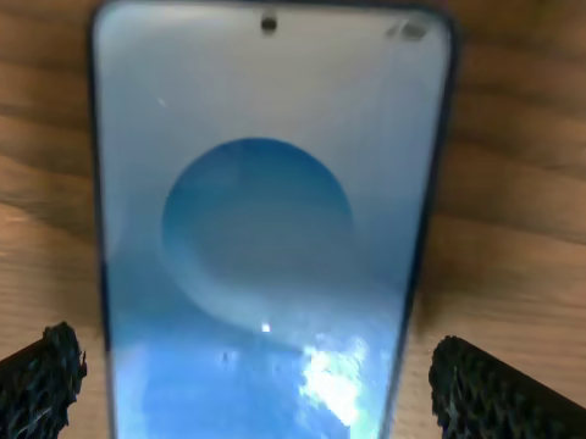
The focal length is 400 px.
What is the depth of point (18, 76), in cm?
9.1
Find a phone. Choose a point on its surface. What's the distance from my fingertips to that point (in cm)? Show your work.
Where the fingertips would meet: at (251, 360), depth ≈ 9.5 cm
Phone: at (270, 103), depth ≈ 9.0 cm
Ahead = object depth - fingertip depth = 9.0 - 9.5 = -0.5 cm
Right of the fingertips ≈ 0.4 cm
Down from the fingertips ≈ -6.0 cm
Total distance = √(ahead² + right² + down²) = √((-0.5)² + 0.4² + (-6.0)²) = 6.0 cm
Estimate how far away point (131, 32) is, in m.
0.087
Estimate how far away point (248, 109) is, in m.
0.091
